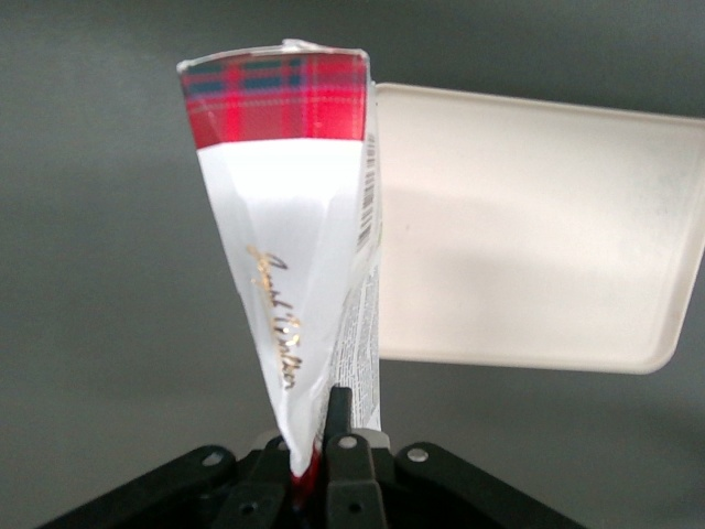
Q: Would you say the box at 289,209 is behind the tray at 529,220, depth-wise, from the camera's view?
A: no
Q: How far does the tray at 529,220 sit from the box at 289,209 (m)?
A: 0.386 m
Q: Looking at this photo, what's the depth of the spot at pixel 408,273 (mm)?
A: 434 mm
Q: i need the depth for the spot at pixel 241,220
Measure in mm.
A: 97 mm
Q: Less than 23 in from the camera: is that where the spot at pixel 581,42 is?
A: yes
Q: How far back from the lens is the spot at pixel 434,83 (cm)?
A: 39.7 cm
